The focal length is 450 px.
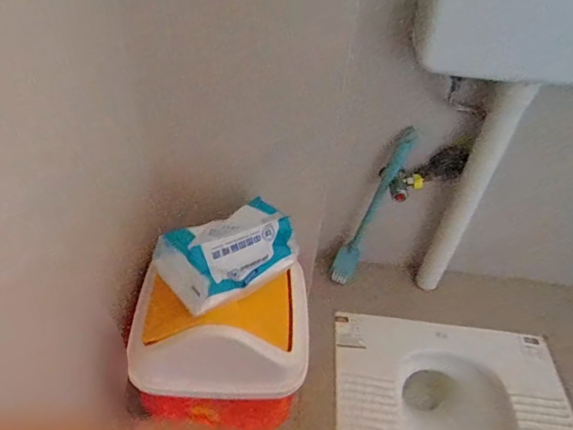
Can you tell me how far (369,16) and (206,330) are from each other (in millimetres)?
574

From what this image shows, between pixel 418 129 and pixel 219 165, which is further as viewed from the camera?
pixel 219 165

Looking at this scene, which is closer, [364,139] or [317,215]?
[364,139]

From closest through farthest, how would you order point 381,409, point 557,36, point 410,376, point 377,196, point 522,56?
point 557,36, point 522,56, point 381,409, point 377,196, point 410,376

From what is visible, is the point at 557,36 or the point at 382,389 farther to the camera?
the point at 382,389

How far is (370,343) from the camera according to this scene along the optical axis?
1063 millimetres

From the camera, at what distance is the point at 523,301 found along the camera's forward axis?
1.061 meters

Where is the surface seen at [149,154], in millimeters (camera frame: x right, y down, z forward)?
(-315, -140, 1030)

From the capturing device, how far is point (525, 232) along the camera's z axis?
922 millimetres

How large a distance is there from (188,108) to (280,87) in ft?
0.704

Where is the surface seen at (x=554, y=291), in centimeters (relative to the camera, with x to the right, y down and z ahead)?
(57.7, 16.4, 99.9)

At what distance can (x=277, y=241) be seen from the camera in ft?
1.869

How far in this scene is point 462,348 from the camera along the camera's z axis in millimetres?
984

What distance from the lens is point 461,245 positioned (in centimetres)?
104.5

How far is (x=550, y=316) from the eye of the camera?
1.040m

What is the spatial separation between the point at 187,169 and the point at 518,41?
729 millimetres

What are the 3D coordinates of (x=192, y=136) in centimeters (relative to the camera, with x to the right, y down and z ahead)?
(-21.8, -18.3, 104.3)

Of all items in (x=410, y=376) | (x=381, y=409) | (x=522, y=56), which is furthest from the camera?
(x=410, y=376)

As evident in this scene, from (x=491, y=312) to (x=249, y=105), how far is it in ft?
2.511

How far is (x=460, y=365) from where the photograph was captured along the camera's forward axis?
39.00 inches

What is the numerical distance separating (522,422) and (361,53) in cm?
74.6

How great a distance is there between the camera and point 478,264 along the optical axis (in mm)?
1070

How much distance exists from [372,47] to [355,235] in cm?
40.9
